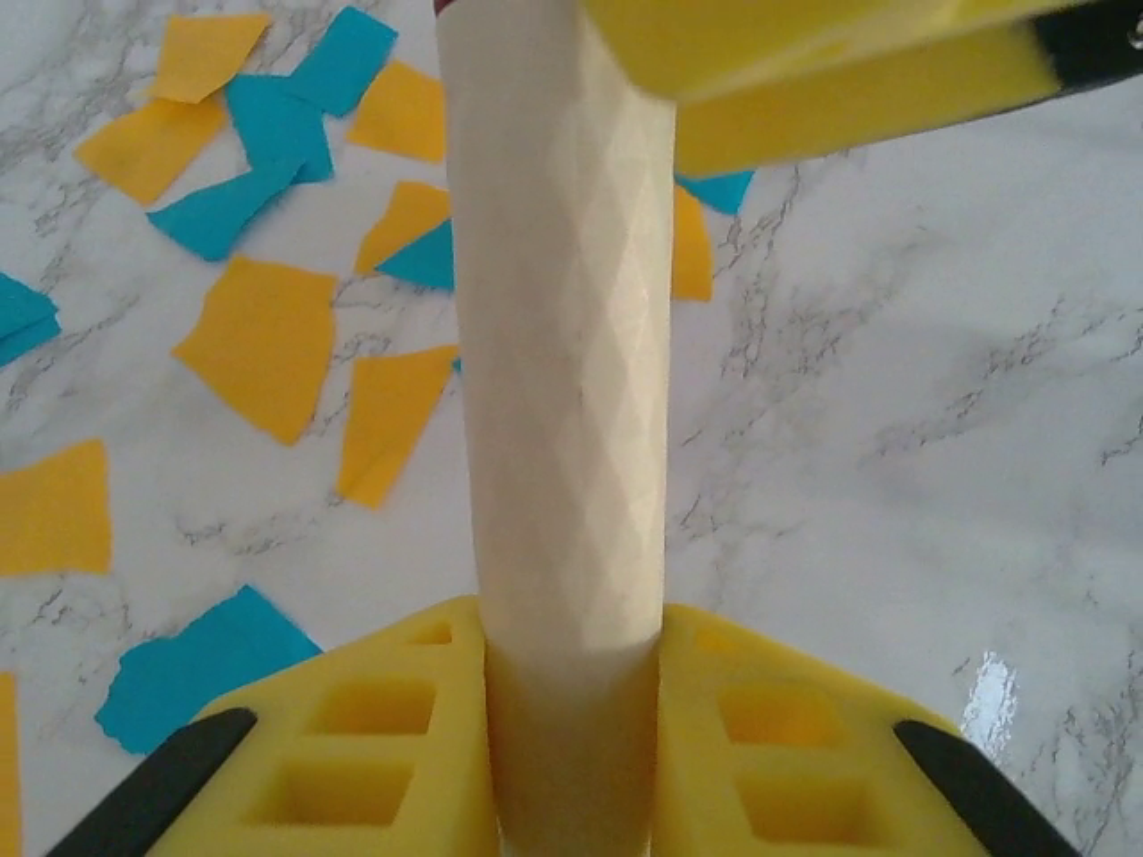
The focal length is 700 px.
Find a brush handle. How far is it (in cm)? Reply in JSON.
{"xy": [561, 152], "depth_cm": 5.7}
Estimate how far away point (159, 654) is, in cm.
23.3
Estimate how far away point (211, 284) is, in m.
0.285
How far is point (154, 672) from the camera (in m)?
0.231
